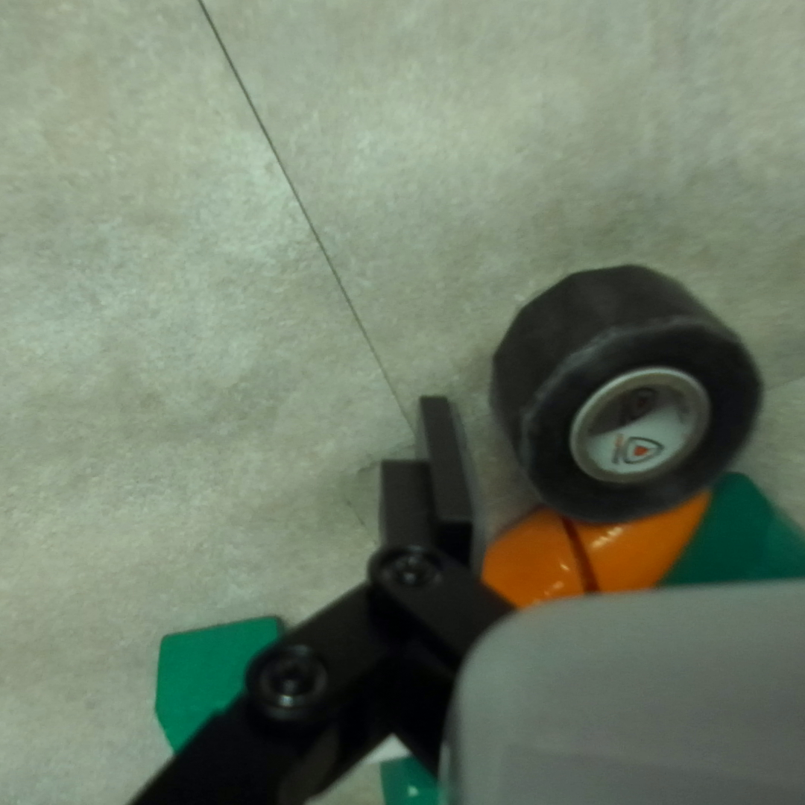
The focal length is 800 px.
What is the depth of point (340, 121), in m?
0.166
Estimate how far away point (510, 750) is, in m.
0.068
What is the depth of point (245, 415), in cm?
20.3
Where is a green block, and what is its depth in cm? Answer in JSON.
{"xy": [206, 655], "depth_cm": 23.6}
